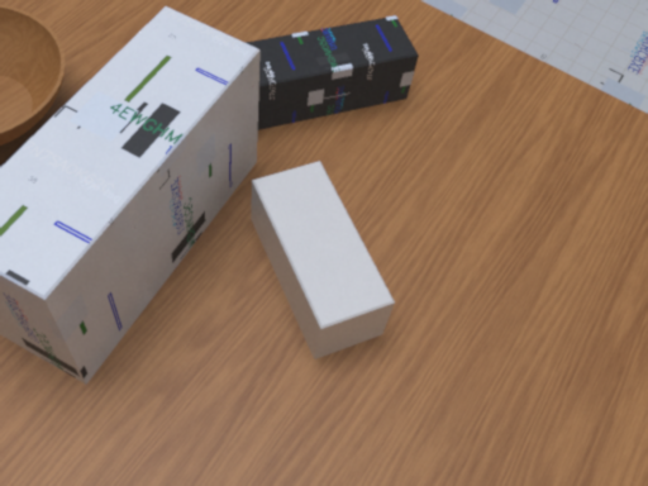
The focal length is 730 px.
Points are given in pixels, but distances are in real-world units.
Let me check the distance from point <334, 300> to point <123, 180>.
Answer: 92 millimeters.
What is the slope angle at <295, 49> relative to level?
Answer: 0°.
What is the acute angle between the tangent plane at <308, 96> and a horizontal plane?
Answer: 90°.
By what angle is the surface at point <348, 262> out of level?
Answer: 0°.
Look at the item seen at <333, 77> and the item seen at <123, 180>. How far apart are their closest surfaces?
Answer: 8 millimeters.
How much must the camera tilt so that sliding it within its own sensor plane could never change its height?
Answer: 32°.
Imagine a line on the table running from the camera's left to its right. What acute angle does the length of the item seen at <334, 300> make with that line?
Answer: 66°.
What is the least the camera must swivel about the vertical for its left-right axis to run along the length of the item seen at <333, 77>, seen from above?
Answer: 20°.
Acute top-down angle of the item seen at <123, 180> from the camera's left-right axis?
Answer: 62°.
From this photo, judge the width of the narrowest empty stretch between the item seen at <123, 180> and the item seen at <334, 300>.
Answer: 15 millimeters.
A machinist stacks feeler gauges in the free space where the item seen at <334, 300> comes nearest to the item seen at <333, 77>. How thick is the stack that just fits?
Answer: 48 millimeters.
